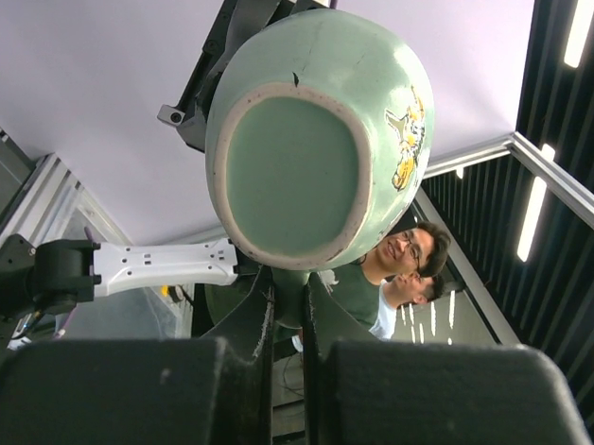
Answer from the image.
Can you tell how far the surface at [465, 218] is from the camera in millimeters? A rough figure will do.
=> 4363
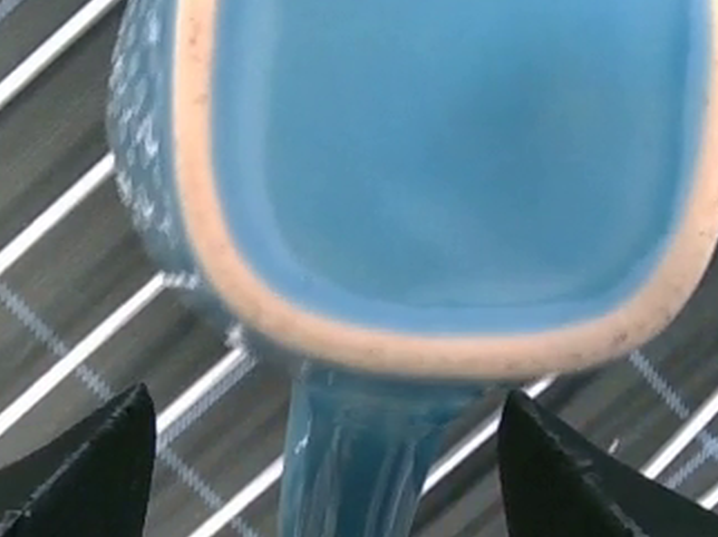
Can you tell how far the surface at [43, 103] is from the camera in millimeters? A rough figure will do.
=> 211
